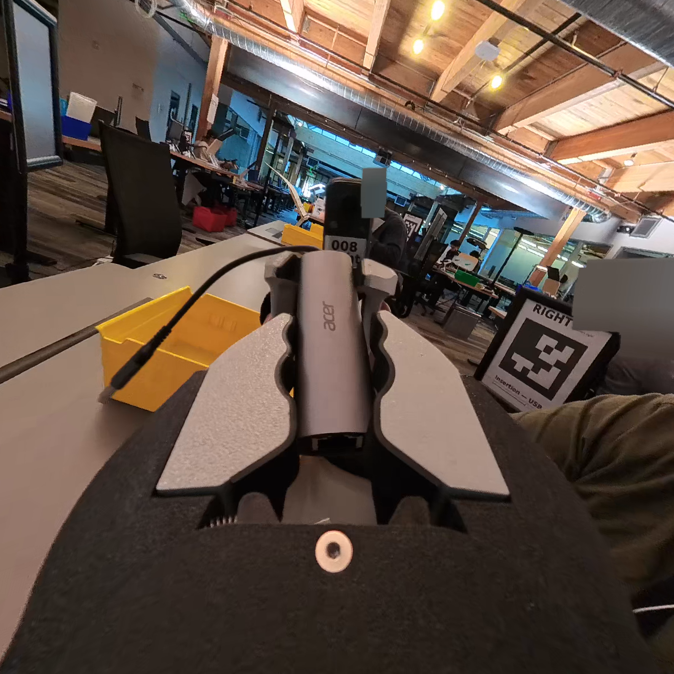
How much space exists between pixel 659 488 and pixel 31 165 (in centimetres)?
116.5

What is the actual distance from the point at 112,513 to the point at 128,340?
0.348 m

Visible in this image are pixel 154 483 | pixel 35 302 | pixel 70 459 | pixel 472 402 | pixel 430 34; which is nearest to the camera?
pixel 154 483

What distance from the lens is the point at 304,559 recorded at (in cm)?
4.8

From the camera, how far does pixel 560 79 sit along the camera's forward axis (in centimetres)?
384.4

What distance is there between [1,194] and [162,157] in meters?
1.324

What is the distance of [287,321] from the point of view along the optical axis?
11.8 cm

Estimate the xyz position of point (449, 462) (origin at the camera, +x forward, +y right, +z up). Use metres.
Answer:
(0.068, 0.025, -0.028)

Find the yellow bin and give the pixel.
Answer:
(170, 350)

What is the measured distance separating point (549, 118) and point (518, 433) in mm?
6757

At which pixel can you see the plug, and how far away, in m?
(126,374), 0.227 m

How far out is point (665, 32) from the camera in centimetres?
183.6

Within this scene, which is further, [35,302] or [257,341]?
[35,302]

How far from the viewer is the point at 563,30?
10.382 feet

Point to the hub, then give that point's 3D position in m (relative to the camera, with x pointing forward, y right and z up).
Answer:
(329, 350), at (0.121, -0.003, -0.006)

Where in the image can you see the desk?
(31,426)

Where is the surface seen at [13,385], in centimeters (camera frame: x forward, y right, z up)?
(35.8, -37.6, -5.7)

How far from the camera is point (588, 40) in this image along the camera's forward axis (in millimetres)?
3126

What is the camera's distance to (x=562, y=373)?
0.719 m

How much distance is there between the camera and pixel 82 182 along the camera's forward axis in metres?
4.325

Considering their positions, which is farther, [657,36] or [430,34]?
[430,34]
